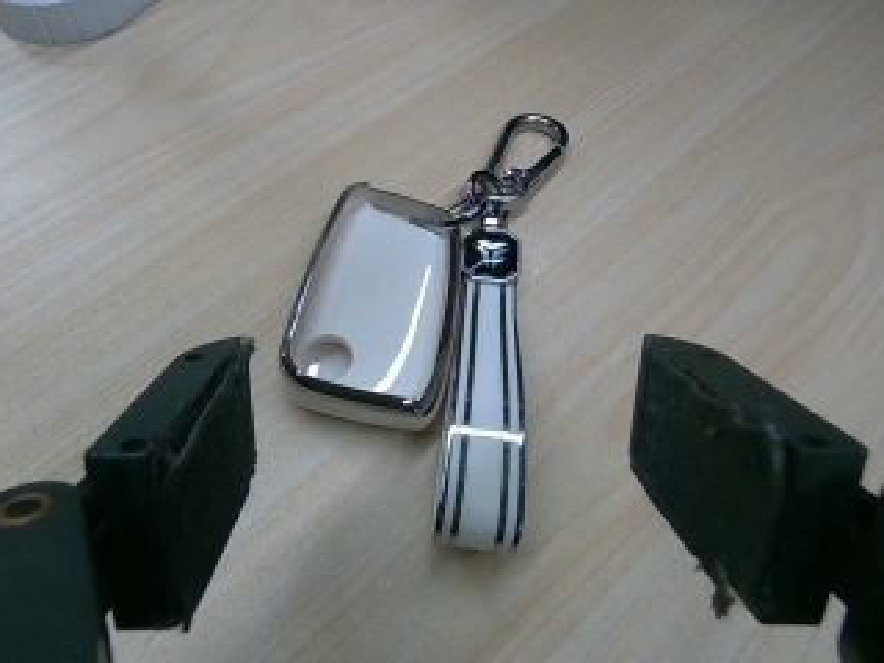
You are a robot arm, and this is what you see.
[request] Planning a pinch grasp on the white key fob located at (366, 341): how wide is it?
a) 39 cm b) 9 cm c) 18 cm d) 4 cm
[reply] d) 4 cm
[request] What's the camera's distance to the white key fob located at (366, 341)?
a) 30 cm b) 7 cm c) 15 cm d) 4 cm
[reply] c) 15 cm
